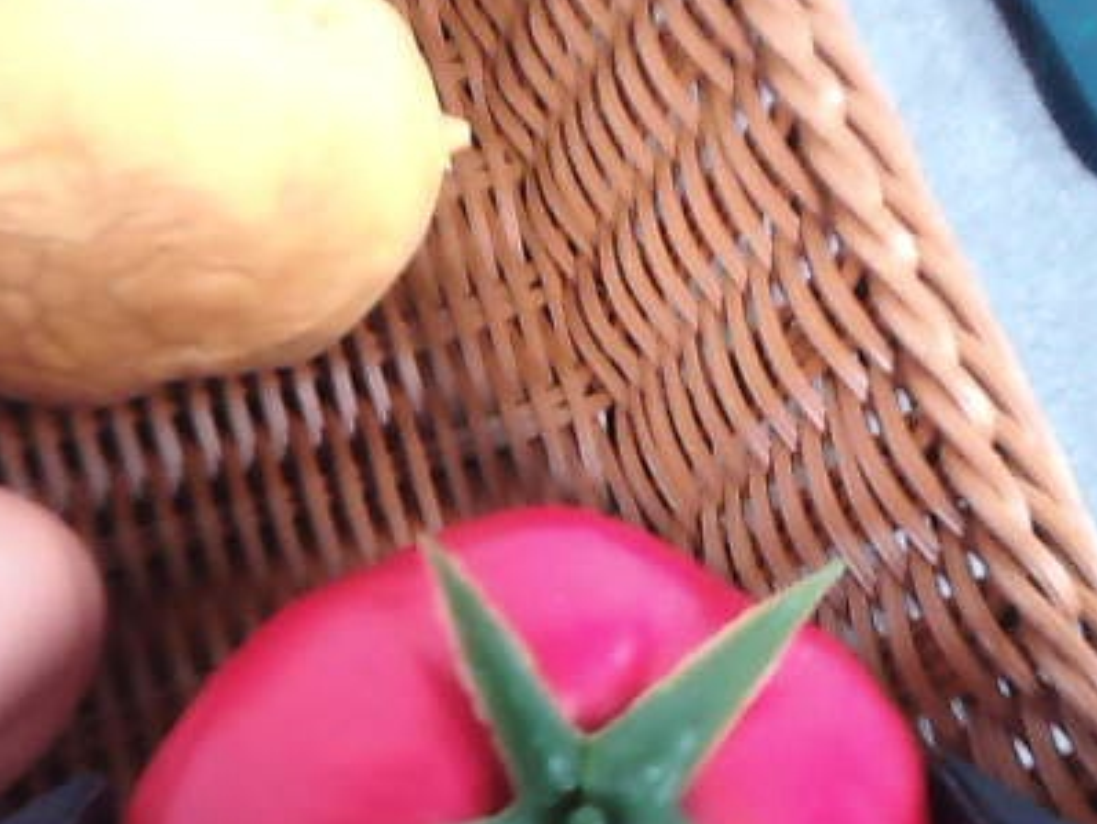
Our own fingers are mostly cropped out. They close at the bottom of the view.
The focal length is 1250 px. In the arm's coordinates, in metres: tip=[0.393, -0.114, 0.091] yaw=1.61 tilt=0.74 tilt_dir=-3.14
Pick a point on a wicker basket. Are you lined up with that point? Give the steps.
Wicker basket: pixel (781, 334)
Where the gripper would land, going straight down: (535, 800)
Gap right in the picture: about 0.032 m
Gap up in the picture: about 0.060 m
Picture right, in the arm's axes = (cos(yaw), sin(yaw)) = (cos(1.61), sin(1.61)) = (-0.039, 0.999)
Picture up, in the arm's axes = (-sin(yaw), cos(yaw)) = (-0.999, -0.039)
Move = gap right * picture right + gap up * picture up = 0.032 * (-0.039, 0.999) + 0.060 * (-0.999, -0.039) = (-0.061, 0.030) m
New position = tip + move = (0.393, -0.114) + (-0.061, 0.030) = (0.332, -0.084) m
Length of the move = sqrt((-0.061)^2 + 0.030^2) = 0.068 m
Lined up (within 0.02 m)? 0.068 >= 0.02, so no
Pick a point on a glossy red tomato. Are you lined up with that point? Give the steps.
Glossy red tomato: pixel (315, 750)
Where the gripper would land, going straight down: (535, 800)
Gap right in the picture: about -0.019 m
Gap up in the picture: about 0.001 m
Picture right, in the arm's axes = (cos(yaw), sin(yaw)) = (cos(1.61), sin(1.61)) = (-0.039, 0.999)
Picture up, in the arm's axes = (-sin(yaw), cos(yaw)) = (-0.999, -0.039)
Move = gap right * picture right + gap up * picture up = -0.019 * (-0.039, 0.999) + 0.001 * (-0.999, -0.039) = (0.000, -0.019) m
New position = tip + move = (0.393, -0.114) + (0.000, -0.019) = (0.393, -0.133) m
Length of the move = sqrt(0.000^2 + (-0.019)^2) = 0.019 m
Lined up (within 0.02 m)? 0.019 < 0.02, so yes
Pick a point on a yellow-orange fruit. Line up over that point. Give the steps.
Yellow-orange fruit: pixel (39, 114)
Where the gripper would land, going straight down: (535, 800)
Gap right in the picture: about -0.053 m
Gap up in the picture: about 0.072 m
Picture right, in the arm's axes = (cos(yaw), sin(yaw)) = (cos(1.61), sin(1.61)) = (-0.039, 0.999)
Picture up, in the arm's axes = (-sin(yaw), cos(yaw)) = (-0.999, -0.039)
Move = gap right * picture right + gap up * picture up = -0.053 * (-0.039, 0.999) + 0.072 * (-0.999, -0.039) = (-0.070, -0.056) m
New position = tip + move = (0.393, -0.114) + (-0.070, -0.056) = (0.323, -0.170) m
Length of the move = sqrt((-0.070)^2 + (-0.056)^2) = 0.090 m
Lined up before moving (within 0.02 m)? 0.090 >= 0.02, so no
